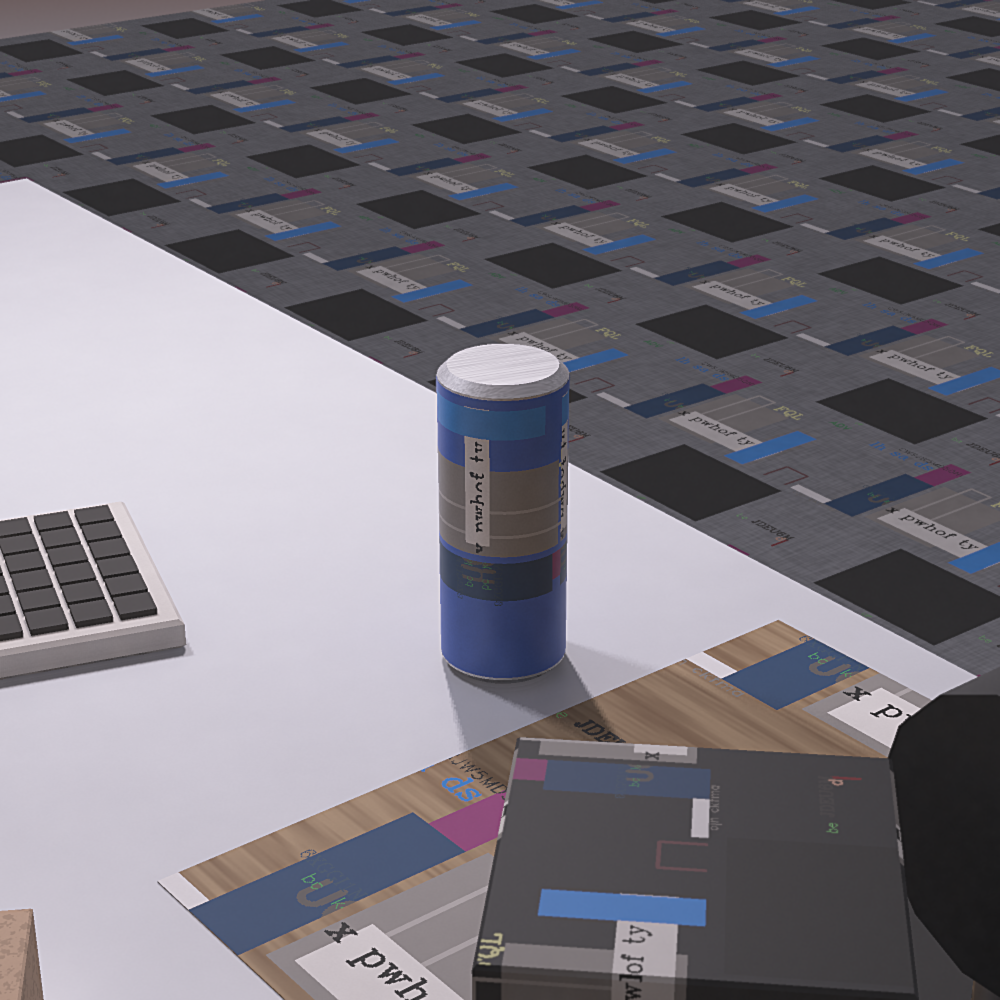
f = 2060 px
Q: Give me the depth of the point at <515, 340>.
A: 3.15m.
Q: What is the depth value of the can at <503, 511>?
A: 0.82m.
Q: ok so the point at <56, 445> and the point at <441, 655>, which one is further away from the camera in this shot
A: The point at <56, 445>.
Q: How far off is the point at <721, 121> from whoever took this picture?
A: 4.30m.
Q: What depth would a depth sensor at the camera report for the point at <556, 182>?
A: 3.90m.
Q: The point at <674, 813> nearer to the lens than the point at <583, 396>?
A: Yes.
